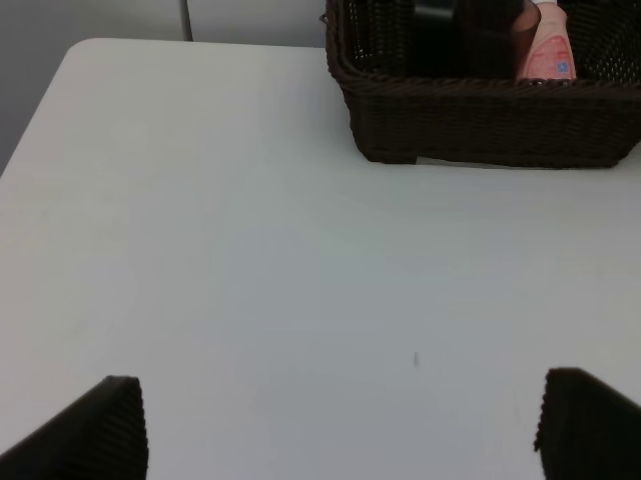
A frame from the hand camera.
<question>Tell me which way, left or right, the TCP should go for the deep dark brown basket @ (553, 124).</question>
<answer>right</answer>
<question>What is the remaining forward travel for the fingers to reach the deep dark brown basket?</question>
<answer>38.2cm</answer>
